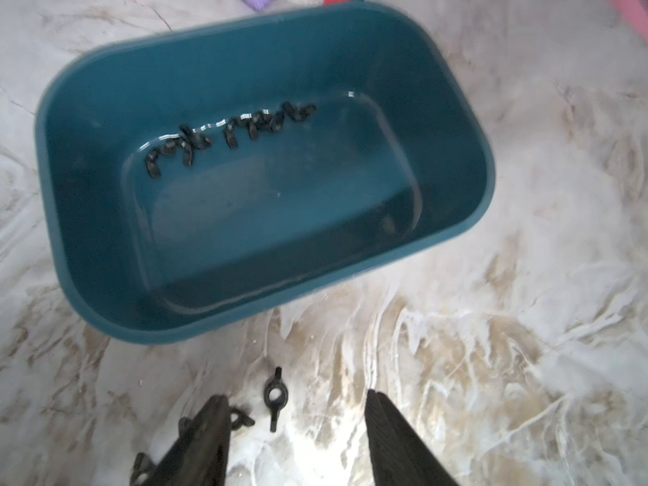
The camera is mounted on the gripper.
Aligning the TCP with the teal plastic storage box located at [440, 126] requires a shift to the right.
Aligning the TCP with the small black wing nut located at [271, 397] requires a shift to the left.
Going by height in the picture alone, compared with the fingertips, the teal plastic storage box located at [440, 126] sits higher.
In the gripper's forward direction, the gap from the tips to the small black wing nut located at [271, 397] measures 6 cm.
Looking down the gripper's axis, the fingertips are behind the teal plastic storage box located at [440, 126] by 14 cm.
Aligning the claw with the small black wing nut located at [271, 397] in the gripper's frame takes 2 cm left and 7 cm down.
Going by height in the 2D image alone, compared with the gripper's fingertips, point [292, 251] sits higher.
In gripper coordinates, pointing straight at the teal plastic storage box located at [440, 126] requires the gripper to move up.
